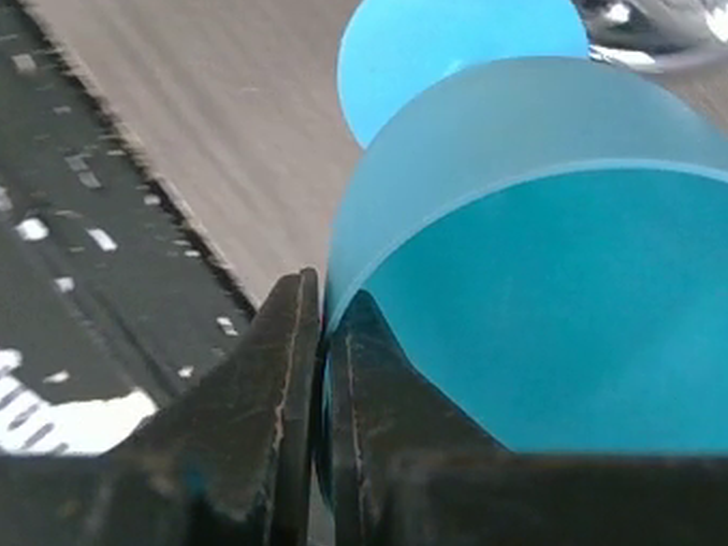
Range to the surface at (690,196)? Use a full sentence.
In camera coordinates, the surface at (690,196) has a depth of 159 millimetres.

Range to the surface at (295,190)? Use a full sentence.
In camera coordinates, the surface at (295,190) has a depth of 425 millimetres.

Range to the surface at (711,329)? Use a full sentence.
In camera coordinates, the surface at (711,329) has a depth of 157 millimetres.

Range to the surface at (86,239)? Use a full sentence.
In camera coordinates, the surface at (86,239) has a depth of 430 millimetres.

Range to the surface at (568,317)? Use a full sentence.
In camera coordinates, the surface at (568,317) has a depth of 174 millimetres.

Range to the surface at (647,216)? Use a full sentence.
In camera coordinates, the surface at (647,216) has a depth of 166 millimetres.

